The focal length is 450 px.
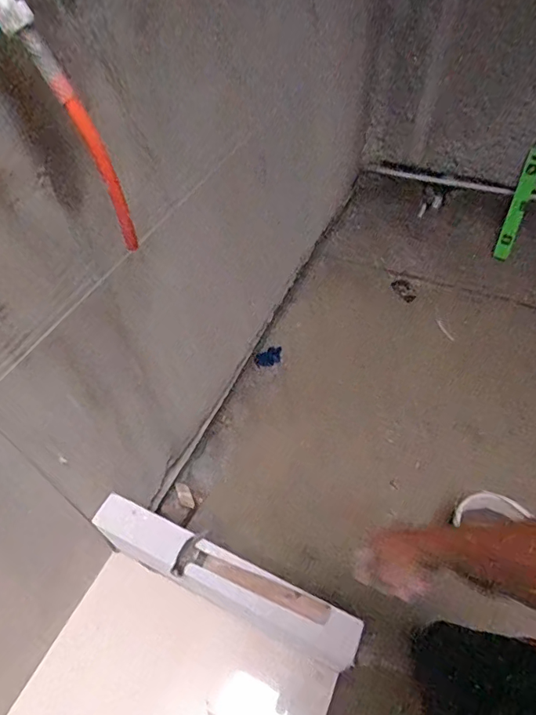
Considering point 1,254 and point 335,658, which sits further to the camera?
point 335,658

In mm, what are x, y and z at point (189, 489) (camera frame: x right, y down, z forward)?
(-246, 412, 1407)

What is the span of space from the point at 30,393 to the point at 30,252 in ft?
0.777

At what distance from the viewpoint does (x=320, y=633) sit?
0.881 metres

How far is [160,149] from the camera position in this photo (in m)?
0.792

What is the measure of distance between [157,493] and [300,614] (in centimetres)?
58.5

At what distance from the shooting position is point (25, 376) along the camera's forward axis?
0.704 m

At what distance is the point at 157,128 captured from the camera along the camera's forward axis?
2.523ft

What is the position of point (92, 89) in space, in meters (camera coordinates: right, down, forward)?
(-0.271, -0.413, 0.697)

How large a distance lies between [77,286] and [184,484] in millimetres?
839

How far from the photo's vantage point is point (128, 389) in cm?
98.3

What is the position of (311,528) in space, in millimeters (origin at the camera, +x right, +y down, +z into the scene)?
(140, 552, 1455)

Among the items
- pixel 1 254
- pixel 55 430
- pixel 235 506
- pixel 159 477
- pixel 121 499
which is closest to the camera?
pixel 1 254

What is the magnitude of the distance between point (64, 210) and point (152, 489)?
2.850 feet

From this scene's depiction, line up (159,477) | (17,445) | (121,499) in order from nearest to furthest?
1. (17,445)
2. (121,499)
3. (159,477)

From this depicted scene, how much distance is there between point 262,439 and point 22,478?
903 mm

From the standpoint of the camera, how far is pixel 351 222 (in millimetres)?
1813

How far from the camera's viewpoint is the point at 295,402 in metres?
1.584

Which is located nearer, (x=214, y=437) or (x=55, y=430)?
(x=55, y=430)

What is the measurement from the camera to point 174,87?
0.746 metres

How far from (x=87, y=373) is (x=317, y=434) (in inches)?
35.66

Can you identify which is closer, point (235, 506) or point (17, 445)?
point (17, 445)

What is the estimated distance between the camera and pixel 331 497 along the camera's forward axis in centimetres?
150.8
